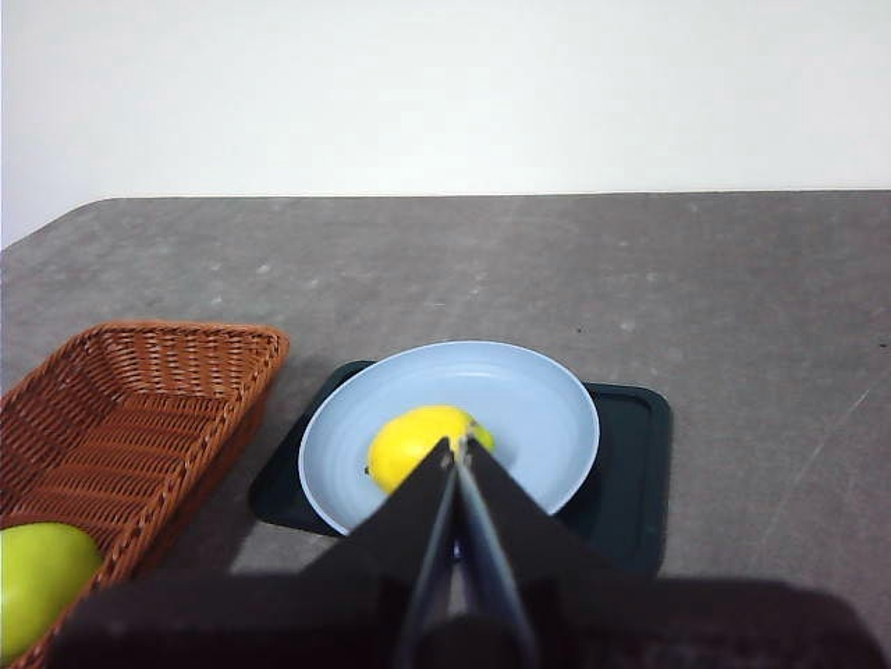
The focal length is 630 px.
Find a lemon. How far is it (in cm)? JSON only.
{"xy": [412, 443], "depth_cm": 37.1}
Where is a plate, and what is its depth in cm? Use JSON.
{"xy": [531, 397], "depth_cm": 45.0}
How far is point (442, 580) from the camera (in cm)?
10.6
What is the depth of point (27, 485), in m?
0.444
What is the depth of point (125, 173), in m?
0.926
